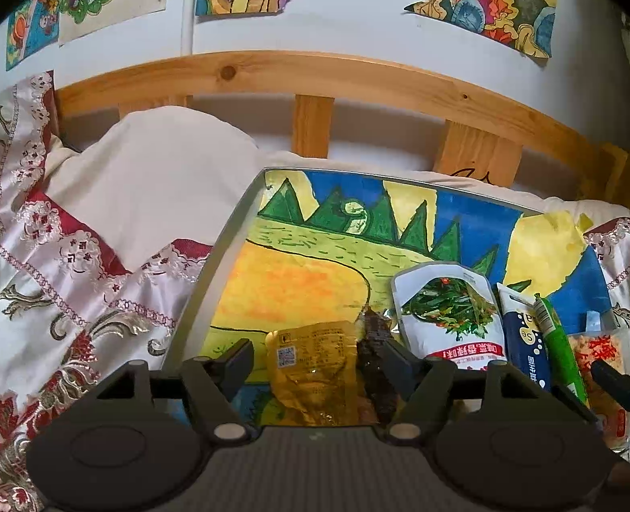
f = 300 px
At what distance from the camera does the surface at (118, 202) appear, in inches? about 10.3 in
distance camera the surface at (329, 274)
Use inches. about 9.6 in
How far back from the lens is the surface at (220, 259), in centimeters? about 23.1 cm
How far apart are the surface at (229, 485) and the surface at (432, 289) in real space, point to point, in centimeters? about 19.0 cm
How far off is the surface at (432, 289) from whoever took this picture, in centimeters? about 20.1 cm
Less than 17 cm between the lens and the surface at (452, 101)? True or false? false
